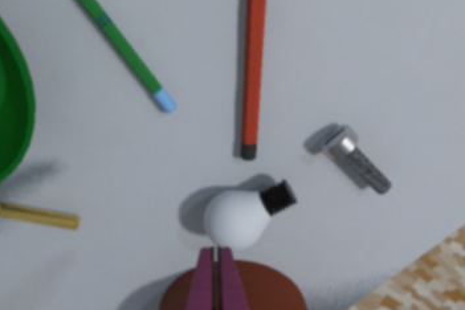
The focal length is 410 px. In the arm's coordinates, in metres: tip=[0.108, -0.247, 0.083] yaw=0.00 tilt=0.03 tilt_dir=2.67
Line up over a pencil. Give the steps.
Pencil: at (253, 54)
Spot straight below the gripper: (218, 110)
Offset right in the image: about 0.018 m
Offset up in the image: about 0.032 m
Image right, in the arm's axes = (cos(yaw), sin(yaw)) = (cos(0.00), sin(0.00)) = (1.000, 0.000)
Image up, in the arm's axes = (-sin(yaw), cos(yaw)) = (0.000, 1.000)
Move = offset right * image right + offset up * image up = 0.018 * (1.000, 0.000) + 0.032 * (0.000, 1.000) = (0.018, 0.032) m
New position = tip + move = (0.108, -0.247) + (0.018, 0.032) = (0.126, -0.215) m
Distance to move = sqrt(0.018^2 + 0.032^2) = 0.037 m
Lined up before the move (within 0.02 m)? 0.037 >= 0.02, so no
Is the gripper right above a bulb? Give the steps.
Bulb: at (245, 215)
Spot straight below the gripper: (218, 110)
Offset right in the image: about 0.015 m
Offset up in the image: about -0.050 m
Image right, in the arm's axes = (cos(yaw), sin(yaw)) = (cos(0.00), sin(0.00)) = (1.000, 0.000)
Image up, in the arm's axes = (-sin(yaw), cos(yaw)) = (0.000, 1.000)
Move = offset right * image right + offset up * image up = 0.015 * (1.000, 0.000) + (-0.050) * (0.000, 1.000) = (0.015, -0.050) m
New position = tip + move = (0.108, -0.247) + (0.015, -0.050) = (0.123, -0.297) m
Distance to move = sqrt(0.015^2 + (-0.050)^2) = 0.052 m
Lined up (within 0.02 m)? 0.052 >= 0.02, so no
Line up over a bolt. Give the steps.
Bolt: at (346, 149)
Spot straight below the gripper: (218, 110)
Offset right in the image: about 0.069 m
Offset up in the image: about -0.016 m
Image right, in the arm's axes = (cos(yaw), sin(yaw)) = (cos(0.00), sin(0.00)) = (1.000, 0.000)
Image up, in the arm's axes = (-sin(yaw), cos(yaw)) = (0.000, 1.000)
Move = offset right * image right + offset up * image up = 0.069 * (1.000, 0.000) + (-0.016) * (0.000, 1.000) = (0.069, -0.016) m
New position = tip + move = (0.108, -0.247) + (0.069, -0.016) = (0.177, -0.263) m
Distance to move = sqrt(0.069^2 + (-0.016)^2) = 0.071 m
Lined up before the move (within 0.02 m)? 0.071 >= 0.02, so no
